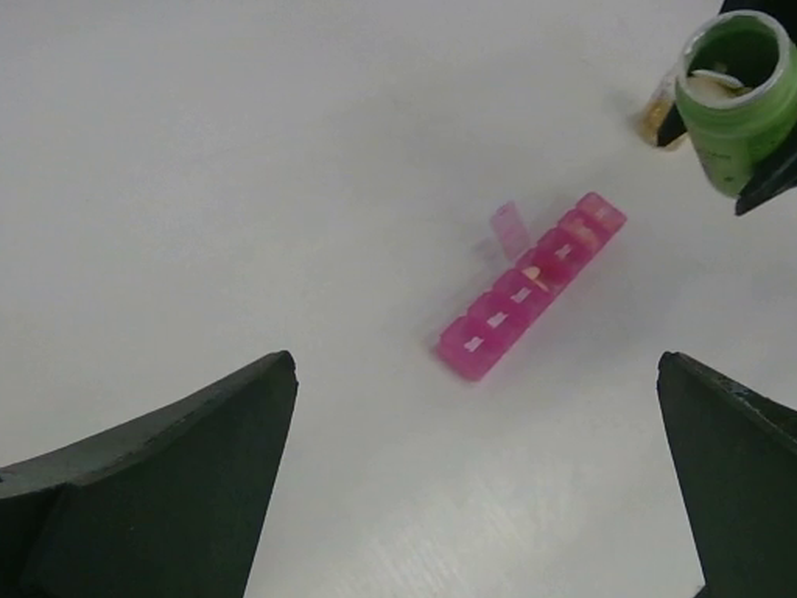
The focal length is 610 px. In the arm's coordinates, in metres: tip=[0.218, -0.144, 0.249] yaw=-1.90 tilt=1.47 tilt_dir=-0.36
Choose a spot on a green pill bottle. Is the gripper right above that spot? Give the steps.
Green pill bottle: pixel (735, 130)
Going straight down, the gripper lands at: (378, 551)
Error right in the image ≈ 0.113 m
Error up in the image ≈ 0.127 m
Image right, in the arm's axes = (cos(yaw), sin(yaw)) = (cos(-1.90), sin(-1.90)) = (-0.323, -0.946)
Image up, in the arm's axes = (-sin(yaw), cos(yaw)) = (0.946, -0.323)
Move = error right × image right + error up × image up = 0.113 × (-0.323, -0.946) + 0.127 × (0.946, -0.323) = (0.084, -0.148) m
Goal = tip + move = (0.218, -0.144) + (0.084, -0.148) = (0.302, -0.292) m
Distance to move = √(0.084² + (-0.148)²) = 0.170 m
Lined up (within 0.02 m)? 0.170 ≥ 0.02, so no
